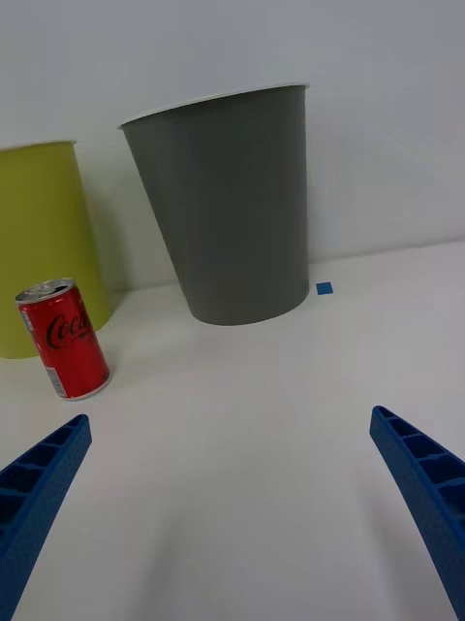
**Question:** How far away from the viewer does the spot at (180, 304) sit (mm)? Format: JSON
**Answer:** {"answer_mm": 533}

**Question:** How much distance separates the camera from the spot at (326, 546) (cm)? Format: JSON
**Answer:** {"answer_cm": 19.2}

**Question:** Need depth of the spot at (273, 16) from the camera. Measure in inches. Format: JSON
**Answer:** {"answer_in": 17.8}

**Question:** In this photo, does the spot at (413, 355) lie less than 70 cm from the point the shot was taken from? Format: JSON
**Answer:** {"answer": true}

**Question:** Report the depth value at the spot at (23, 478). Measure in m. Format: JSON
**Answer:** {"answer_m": 0.120}

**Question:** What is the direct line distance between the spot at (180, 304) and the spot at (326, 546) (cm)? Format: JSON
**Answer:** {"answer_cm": 38.4}

